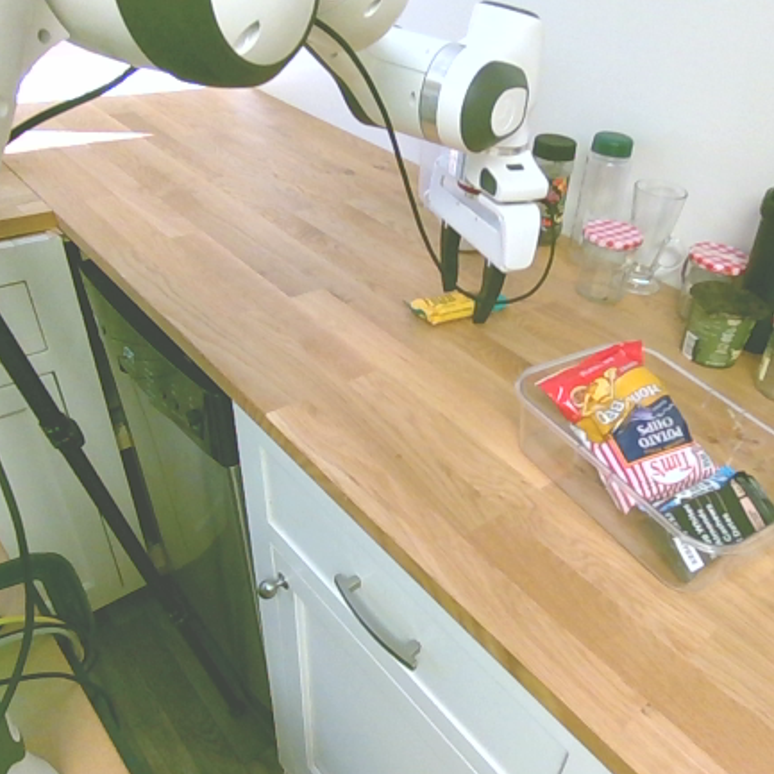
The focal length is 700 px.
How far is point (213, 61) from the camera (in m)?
0.310
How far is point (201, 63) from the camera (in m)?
0.311
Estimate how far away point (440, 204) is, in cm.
88.7
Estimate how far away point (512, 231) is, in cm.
75.9
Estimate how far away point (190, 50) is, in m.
0.305
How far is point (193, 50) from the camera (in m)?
0.304
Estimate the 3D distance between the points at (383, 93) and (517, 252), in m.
0.215
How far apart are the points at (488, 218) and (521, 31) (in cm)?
19.2
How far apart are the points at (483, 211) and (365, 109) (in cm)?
17.5
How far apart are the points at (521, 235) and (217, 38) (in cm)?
49.6
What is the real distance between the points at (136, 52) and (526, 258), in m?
0.510
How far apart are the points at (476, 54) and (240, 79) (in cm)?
38.3
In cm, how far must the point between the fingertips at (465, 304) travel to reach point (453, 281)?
4.2
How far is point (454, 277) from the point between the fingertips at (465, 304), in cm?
4.4
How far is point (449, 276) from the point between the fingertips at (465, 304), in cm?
4.6
